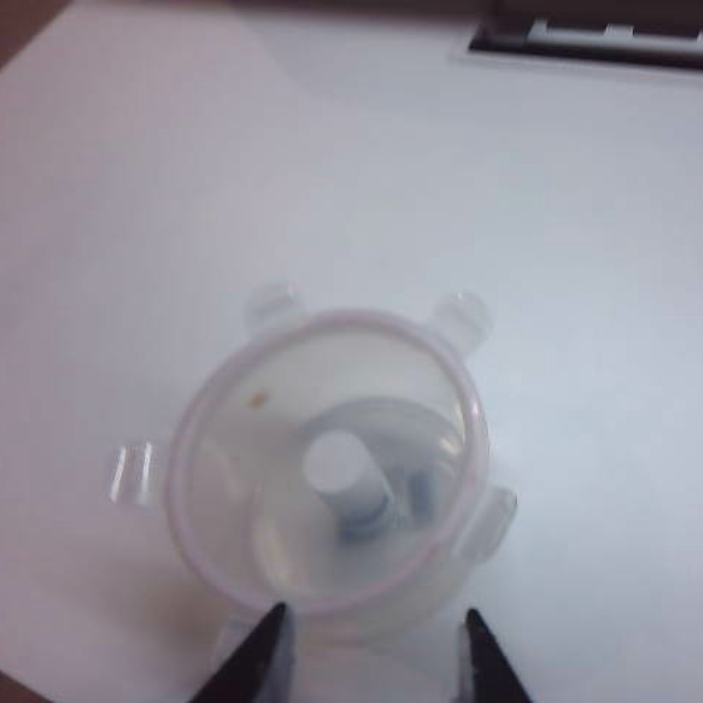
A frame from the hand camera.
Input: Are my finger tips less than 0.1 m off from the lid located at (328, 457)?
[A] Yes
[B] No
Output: B
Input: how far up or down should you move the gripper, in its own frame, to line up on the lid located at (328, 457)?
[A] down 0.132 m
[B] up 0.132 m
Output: A
